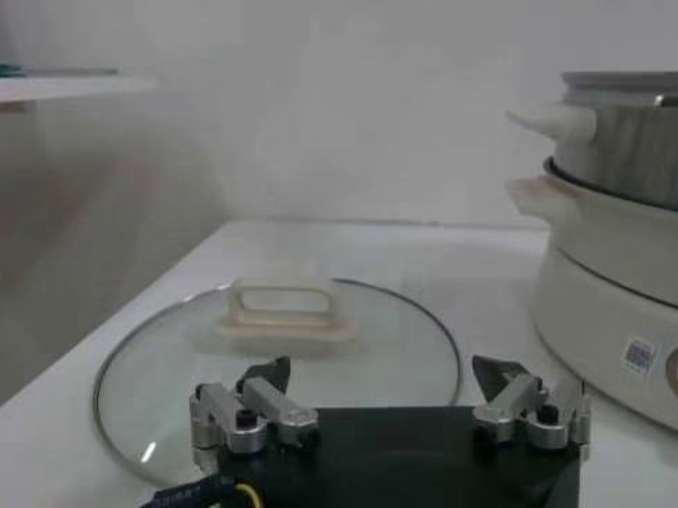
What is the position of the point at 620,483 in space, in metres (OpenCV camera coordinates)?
(0.164, 0.134, 0.254)

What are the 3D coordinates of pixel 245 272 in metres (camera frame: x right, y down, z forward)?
(-0.110, 0.022, 0.538)

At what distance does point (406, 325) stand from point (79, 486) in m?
0.269

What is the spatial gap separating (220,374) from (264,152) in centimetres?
41.7

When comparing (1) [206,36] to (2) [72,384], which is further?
(1) [206,36]

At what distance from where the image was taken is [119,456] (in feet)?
0.915

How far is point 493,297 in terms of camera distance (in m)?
0.472

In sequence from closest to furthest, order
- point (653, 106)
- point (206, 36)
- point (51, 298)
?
point (653, 106)
point (206, 36)
point (51, 298)

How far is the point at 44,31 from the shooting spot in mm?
667

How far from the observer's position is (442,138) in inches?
25.28

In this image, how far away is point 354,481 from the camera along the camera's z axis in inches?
5.29

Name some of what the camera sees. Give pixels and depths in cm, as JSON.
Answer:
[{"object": "lid", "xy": [283, 326], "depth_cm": 36.1}]

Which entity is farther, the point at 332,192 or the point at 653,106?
the point at 332,192

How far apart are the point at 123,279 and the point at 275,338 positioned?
0.526 meters

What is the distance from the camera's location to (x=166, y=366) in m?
0.364

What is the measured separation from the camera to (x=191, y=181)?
0.723 m

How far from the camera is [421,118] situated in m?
0.636

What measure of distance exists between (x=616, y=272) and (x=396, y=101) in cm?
42.2
